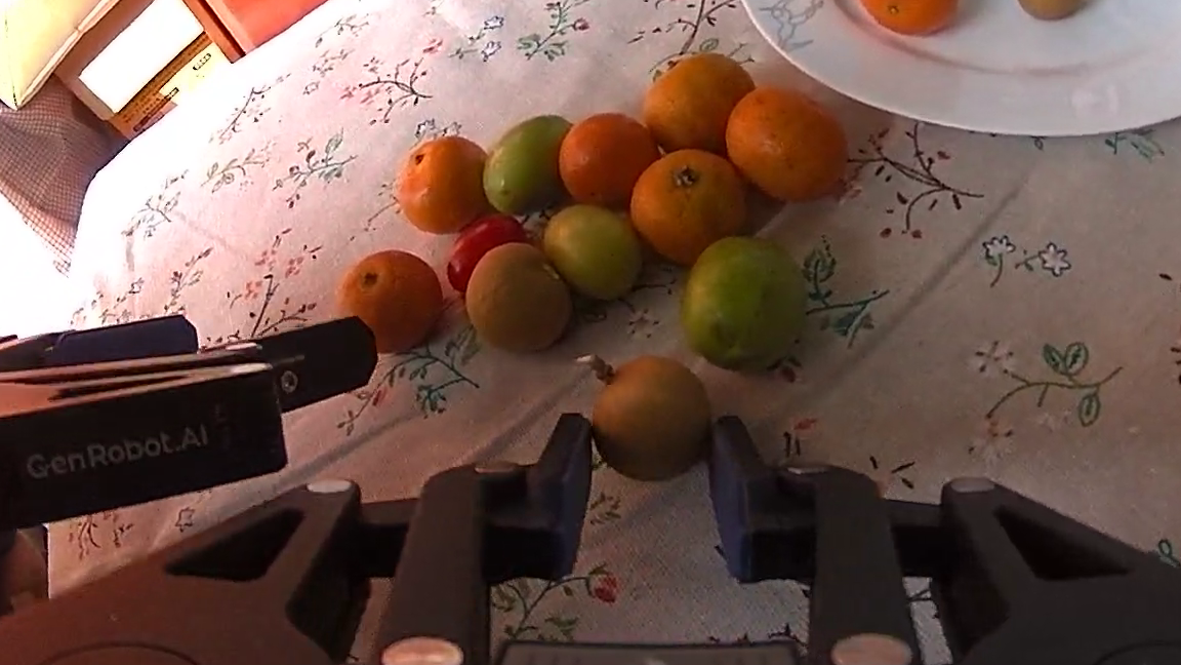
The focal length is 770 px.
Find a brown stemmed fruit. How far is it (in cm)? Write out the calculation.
Pixel: (652, 417)
Opposite edges: (637, 357), (665, 479)
Size in pixels = √((665 − 637)² + (479 − 357)²) = 125 px
Physical size ≈ 2.4 cm
Distance from the camera = focal length × physical size ÷ size in pixels = 770 × 2.4 ÷ 125 = 14.8 cm
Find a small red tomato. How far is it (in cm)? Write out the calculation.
Pixel: (485, 244)
Opposite edges: (446, 276), (518, 220)
Size in pixels = √((518 − 446)² + (276 − 220)²) = 91 px
Physical size ≈ 2.7 cm
Distance from the camera = focal length × physical size ÷ size in pixels = 770 × 2.7 ÷ 91 = 22.8 cm
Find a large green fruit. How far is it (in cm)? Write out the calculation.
Pixel: (744, 301)
Opposite edges: (737, 371), (749, 237)
Size in pixels = √((749 − 737)² + (371 − 237)²) = 135 px
Physical size ≈ 3.2 cm
Distance from the camera = focal length × physical size ÷ size in pixels = 770 × 3.2 ÷ 135 = 18.3 cm
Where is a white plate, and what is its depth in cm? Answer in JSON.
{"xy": [1170, 47], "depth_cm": 18.8}
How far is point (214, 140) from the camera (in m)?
0.350
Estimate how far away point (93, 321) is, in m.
0.286
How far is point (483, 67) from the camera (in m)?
0.304
